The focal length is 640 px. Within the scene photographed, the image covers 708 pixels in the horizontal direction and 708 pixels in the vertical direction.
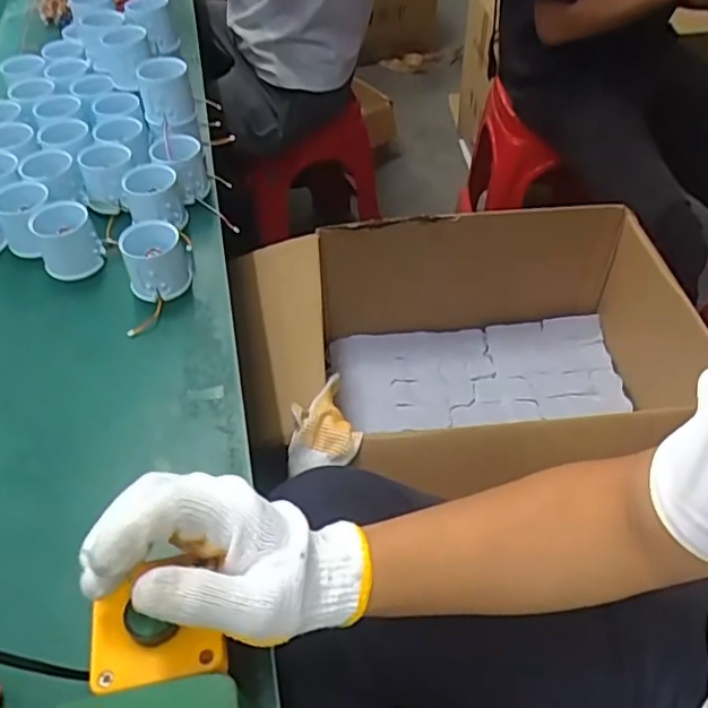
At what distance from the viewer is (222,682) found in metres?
0.316

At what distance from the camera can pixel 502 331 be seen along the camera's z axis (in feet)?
4.421

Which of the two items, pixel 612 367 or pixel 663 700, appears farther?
pixel 612 367

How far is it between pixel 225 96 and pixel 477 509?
1120mm

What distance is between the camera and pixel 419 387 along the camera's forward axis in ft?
4.120

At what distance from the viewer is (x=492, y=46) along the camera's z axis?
1.723 meters

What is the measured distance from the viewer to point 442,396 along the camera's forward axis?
4.102 ft

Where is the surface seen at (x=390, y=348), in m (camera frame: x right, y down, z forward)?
(0.076, -0.010, 1.321)

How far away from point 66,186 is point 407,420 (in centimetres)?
76.6

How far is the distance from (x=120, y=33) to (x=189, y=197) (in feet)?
0.745

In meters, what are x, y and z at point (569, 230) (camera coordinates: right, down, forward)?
(0.398, -0.229, 1.182)

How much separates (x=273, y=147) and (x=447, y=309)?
478mm

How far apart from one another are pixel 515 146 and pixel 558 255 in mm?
326

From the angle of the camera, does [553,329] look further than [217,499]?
Yes

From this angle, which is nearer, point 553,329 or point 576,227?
point 576,227

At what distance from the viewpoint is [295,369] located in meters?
0.958

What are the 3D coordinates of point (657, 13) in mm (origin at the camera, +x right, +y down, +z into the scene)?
(560, -629, 1180)

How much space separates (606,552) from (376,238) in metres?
0.814

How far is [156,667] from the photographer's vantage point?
0.327m

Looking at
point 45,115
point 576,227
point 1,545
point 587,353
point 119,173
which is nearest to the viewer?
point 1,545

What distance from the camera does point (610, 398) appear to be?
1.231 m

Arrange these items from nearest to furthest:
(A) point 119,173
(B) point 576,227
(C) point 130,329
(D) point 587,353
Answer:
(C) point 130,329 → (A) point 119,173 → (B) point 576,227 → (D) point 587,353

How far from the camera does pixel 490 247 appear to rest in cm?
120.0
